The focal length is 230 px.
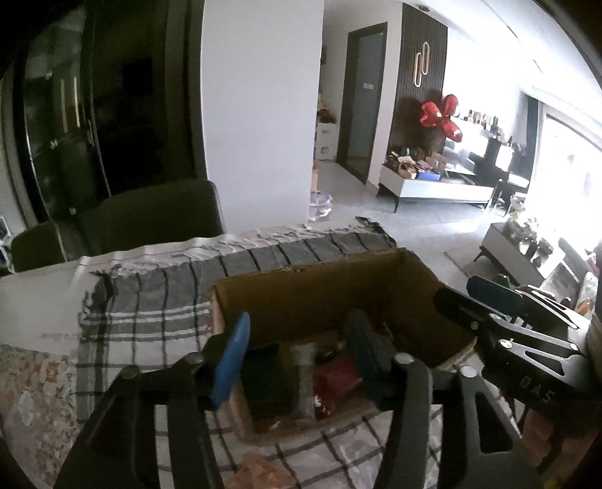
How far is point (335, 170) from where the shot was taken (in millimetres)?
2990

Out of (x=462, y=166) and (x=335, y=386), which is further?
(x=462, y=166)

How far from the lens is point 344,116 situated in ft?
9.27

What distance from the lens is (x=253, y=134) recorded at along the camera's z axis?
105.2 centimetres

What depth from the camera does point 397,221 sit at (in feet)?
6.73

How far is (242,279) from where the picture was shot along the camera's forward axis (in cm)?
21.3

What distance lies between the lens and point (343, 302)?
0.946 feet

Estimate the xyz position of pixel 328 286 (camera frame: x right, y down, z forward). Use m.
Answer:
(0.033, 0.034, 0.256)

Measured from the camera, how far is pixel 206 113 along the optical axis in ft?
2.97

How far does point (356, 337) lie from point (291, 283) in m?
0.14

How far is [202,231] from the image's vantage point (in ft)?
1.75

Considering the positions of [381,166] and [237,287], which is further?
[381,166]

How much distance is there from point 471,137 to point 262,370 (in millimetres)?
3393

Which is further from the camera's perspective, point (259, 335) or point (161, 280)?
point (161, 280)

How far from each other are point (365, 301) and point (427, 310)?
9.0 centimetres

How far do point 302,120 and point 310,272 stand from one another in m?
1.11

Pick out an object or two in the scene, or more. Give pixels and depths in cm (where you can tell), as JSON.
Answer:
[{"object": "dark glass cabinet", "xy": [64, 124]}, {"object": "table", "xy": [34, 301]}, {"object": "grey checked cloth", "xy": [151, 312], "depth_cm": 33.7}, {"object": "box", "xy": [331, 286], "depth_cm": 25.9}, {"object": "low white sideboard", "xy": [437, 190], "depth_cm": 209.9}, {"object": "red bow", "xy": [440, 115], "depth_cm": 177.5}]

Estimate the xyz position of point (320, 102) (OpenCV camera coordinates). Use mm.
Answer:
(366, -2524, 3189)
